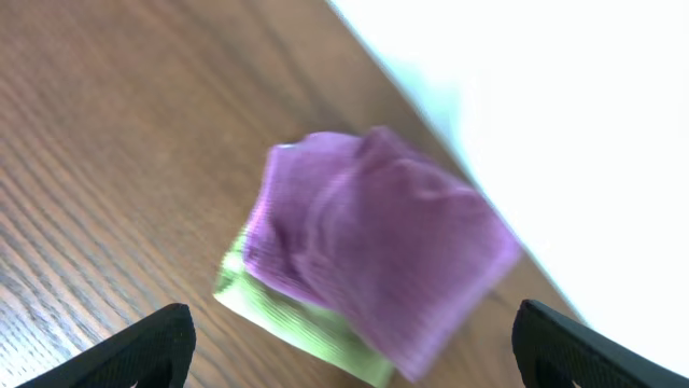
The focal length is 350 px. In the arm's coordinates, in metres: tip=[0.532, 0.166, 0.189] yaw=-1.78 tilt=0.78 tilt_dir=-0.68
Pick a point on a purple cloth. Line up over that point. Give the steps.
Purple cloth: at (381, 243)
Where the gripper would land: (252, 291)
Error right in the image ~ 0.078 m
Error up in the image ~ 0.033 m
Image right, in the arm's axes = (cos(yaw), sin(yaw)) = (cos(-1.78), sin(-1.78)) = (-0.208, -0.978)
Image up, in the arm's axes = (-sin(yaw), cos(yaw)) = (0.978, -0.208)
Move = error right * image right + error up * image up = 0.078 * (-0.208, -0.978) + 0.033 * (0.978, -0.208) = (0.016, -0.083) m
Target = tip + move = (0.532, 0.166) + (0.016, -0.083) = (0.548, 0.083) m
Length of the move = sqrt(0.016**2 + (-0.083)**2) = 0.085 m
Lined up already (within 0.02 m)? 0.085 >= 0.02, so no
